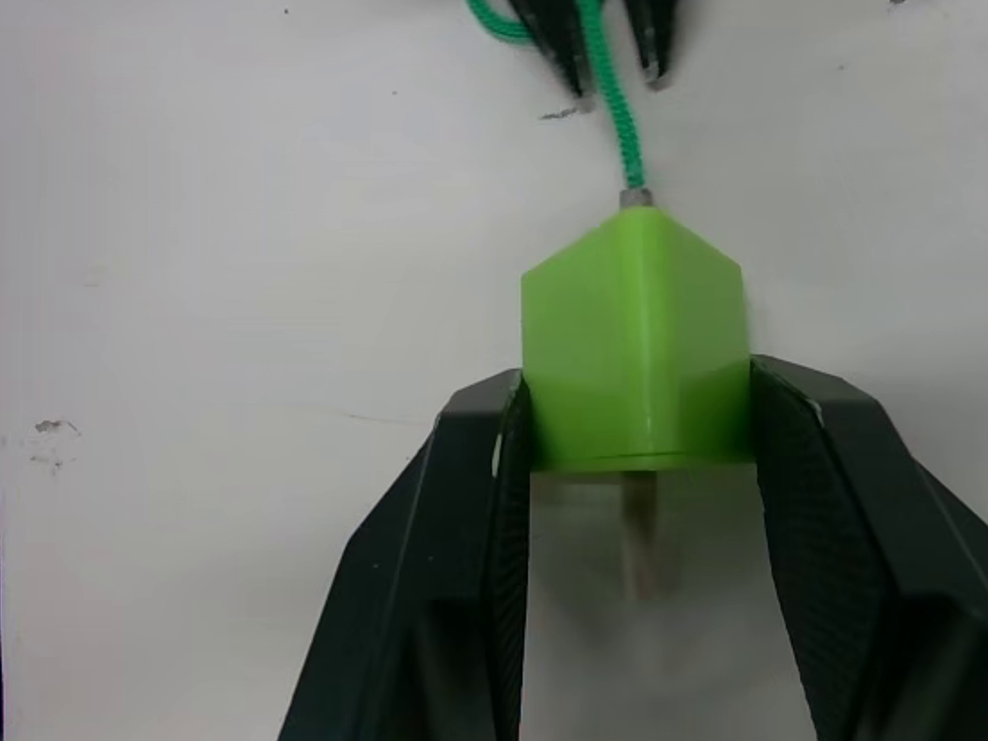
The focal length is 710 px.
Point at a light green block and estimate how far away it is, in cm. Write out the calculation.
Position in the image: (636, 346)
Endpoints: (636, 208), (636, 469)
Span in the image = 469 − 208 = 261 px
True span ≈ 3.1 cm
Depth = focal length × true span / span in the image = 710 × 3.1 / 261 = 8.4 cm
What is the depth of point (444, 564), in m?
0.062
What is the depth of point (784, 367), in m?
0.090
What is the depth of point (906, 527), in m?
0.062
